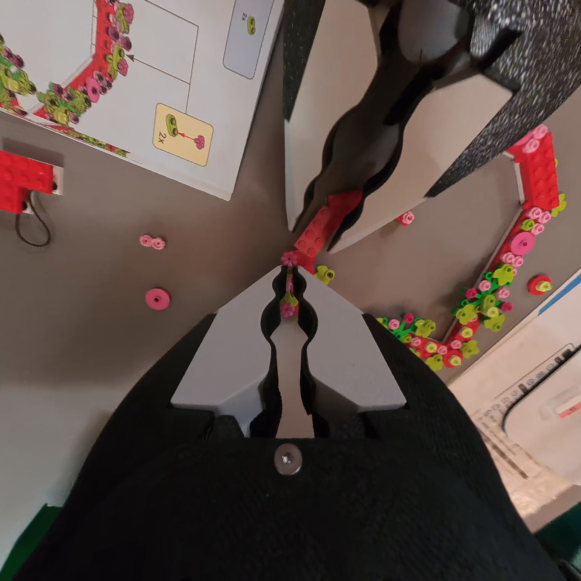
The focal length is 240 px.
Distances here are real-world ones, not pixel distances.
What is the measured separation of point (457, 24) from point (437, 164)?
0.272ft

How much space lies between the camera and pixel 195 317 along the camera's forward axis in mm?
181

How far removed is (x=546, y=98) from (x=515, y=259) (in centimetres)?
13.1

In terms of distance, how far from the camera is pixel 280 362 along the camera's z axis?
0.648 feet

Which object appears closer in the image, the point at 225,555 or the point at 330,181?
the point at 225,555

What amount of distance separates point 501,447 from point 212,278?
1.041 ft

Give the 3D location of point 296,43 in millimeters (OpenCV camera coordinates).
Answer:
(2, -90, 89)

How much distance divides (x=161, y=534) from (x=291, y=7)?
14.4cm

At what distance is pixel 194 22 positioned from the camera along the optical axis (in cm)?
12.9

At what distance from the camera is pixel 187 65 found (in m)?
0.13

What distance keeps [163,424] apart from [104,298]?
15.3cm

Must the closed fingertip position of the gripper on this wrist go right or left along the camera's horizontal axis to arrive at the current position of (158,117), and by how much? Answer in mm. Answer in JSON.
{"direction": "left", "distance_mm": 76}

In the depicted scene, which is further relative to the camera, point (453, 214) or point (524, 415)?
point (524, 415)

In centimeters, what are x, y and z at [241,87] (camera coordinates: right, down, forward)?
(-2.8, -11.5, 13.8)

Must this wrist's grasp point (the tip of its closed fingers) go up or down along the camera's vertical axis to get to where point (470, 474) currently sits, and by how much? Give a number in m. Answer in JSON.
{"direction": "down", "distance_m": 0.052}

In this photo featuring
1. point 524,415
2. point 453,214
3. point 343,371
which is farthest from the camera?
point 524,415

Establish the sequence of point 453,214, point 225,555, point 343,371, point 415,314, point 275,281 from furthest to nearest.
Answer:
1. point 415,314
2. point 453,214
3. point 275,281
4. point 343,371
5. point 225,555

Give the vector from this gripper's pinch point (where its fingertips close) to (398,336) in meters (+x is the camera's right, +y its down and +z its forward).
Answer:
(0.083, 0.048, 0.033)

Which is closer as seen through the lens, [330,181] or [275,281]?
[275,281]

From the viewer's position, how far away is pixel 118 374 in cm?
19.1

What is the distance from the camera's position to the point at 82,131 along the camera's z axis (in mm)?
141

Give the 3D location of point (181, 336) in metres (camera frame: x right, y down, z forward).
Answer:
(-0.083, 0.035, 0.185)

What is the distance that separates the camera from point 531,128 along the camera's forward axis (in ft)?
0.27

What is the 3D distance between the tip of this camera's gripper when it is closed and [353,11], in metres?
0.11

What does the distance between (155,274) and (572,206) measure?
30.1 centimetres

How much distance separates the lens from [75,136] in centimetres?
14.2

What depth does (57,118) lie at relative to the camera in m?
0.14
